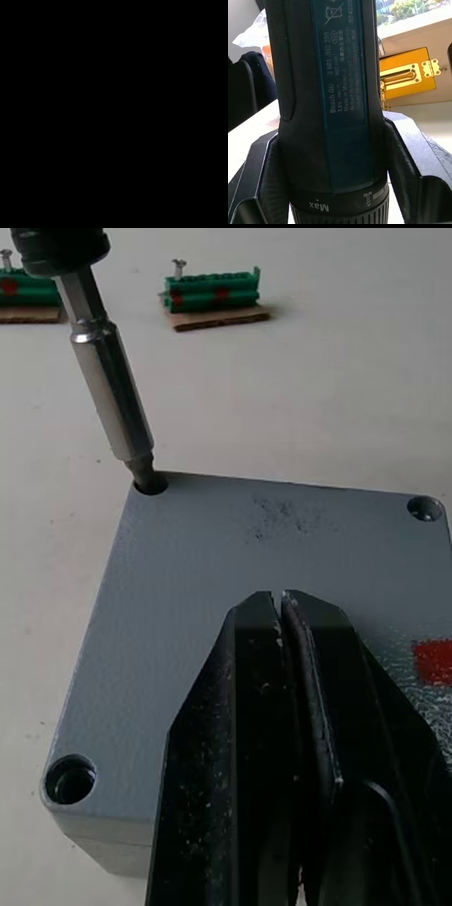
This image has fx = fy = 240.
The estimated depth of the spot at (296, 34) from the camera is 6 cm.
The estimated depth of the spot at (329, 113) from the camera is 7 cm.
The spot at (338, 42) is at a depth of 7 cm.
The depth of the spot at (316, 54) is 6 cm.
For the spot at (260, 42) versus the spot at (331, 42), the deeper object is the spot at (260, 42).
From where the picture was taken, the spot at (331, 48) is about 7 cm away.
